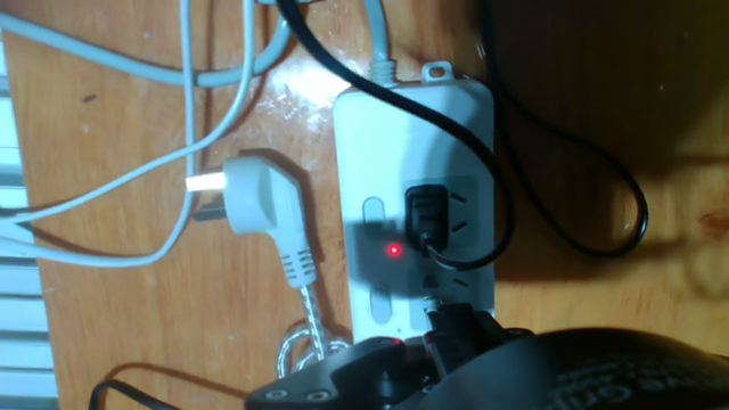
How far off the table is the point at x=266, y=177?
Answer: about 2.7 centimetres
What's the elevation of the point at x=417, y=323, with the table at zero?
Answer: about 3.1 centimetres
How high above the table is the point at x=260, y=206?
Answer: about 3.3 centimetres
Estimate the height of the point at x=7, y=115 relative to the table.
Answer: about 0.0 centimetres
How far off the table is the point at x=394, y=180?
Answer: about 3.1 centimetres
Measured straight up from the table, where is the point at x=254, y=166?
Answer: about 2.6 centimetres
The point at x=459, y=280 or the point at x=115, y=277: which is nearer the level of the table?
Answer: the point at x=115, y=277
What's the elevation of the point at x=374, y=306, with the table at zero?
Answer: about 3.2 centimetres
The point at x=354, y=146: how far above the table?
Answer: about 3.1 centimetres
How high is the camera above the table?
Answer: about 25.5 centimetres
